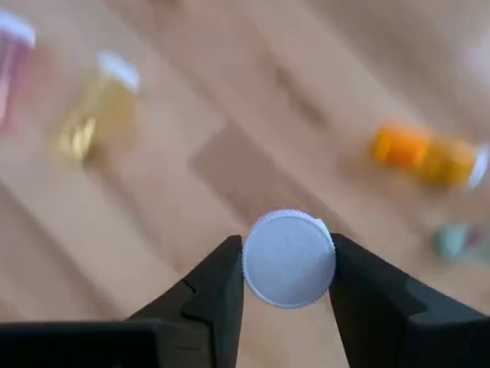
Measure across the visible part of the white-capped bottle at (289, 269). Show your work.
True span ≈ 2.6 cm
Opposite edges: (289, 210), (289, 307)
Apparent span = 307 - 210 = 97 px
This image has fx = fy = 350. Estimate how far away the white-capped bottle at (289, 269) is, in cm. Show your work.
Distance = focal length · true span / apparent span = 350 · 2.6 / 97 = 9.4 cm
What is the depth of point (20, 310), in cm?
20.1
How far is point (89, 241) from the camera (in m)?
0.208
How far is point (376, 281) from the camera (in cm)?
7.3
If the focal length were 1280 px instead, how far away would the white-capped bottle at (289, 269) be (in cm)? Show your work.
Distance = focal length · true span / apparent span = 1280 · 2.6 / 97 = 34.3 cm
